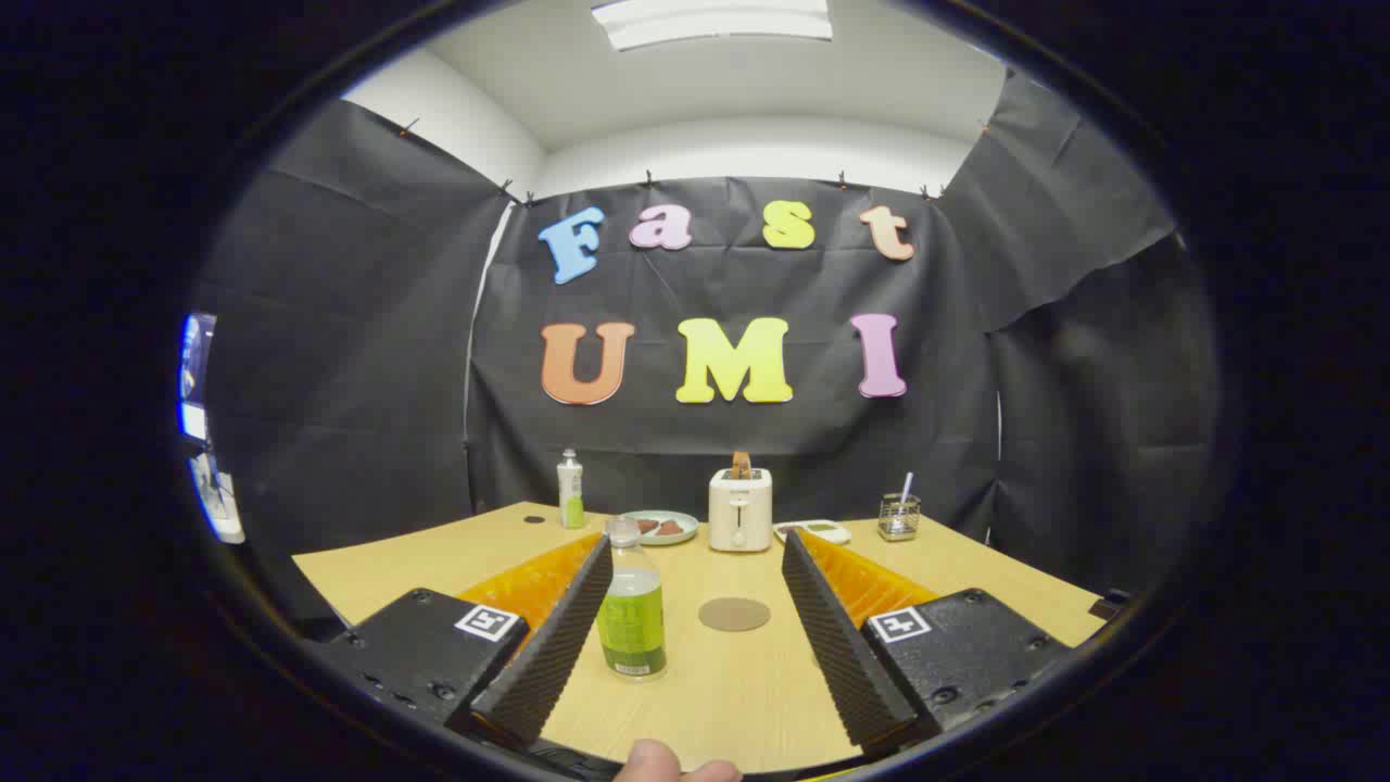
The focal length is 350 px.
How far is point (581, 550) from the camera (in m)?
0.118
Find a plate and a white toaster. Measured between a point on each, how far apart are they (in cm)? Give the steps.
Plate: at (660, 527), depth ≈ 71.6 cm
White toaster: at (738, 508), depth ≈ 60.8 cm
Offset in the image plane ≈ 18.4 cm
Depth offset = 71.6 − 60.8 = 10.8 cm
Total distance = √(offset in the image plane² + depth offset²) = √(18.4² + 10.8²) = 21.3 cm
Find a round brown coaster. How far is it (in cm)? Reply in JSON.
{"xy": [734, 615], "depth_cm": 35.9}
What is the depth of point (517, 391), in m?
0.958
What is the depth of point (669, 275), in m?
1.012
